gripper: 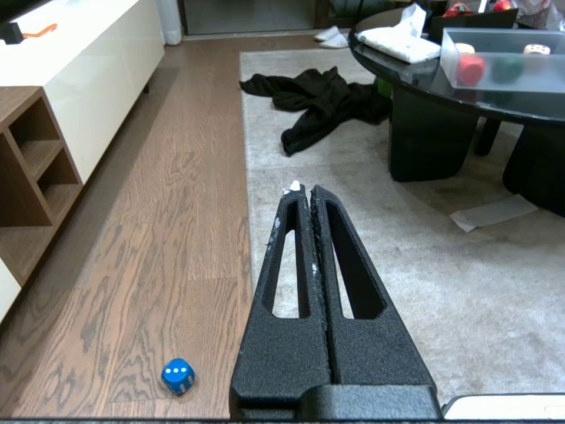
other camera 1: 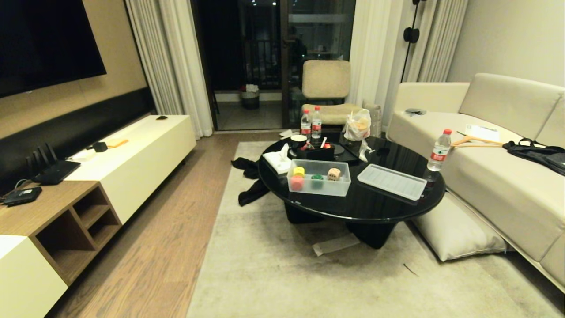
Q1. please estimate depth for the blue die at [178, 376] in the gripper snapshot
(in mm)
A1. 720

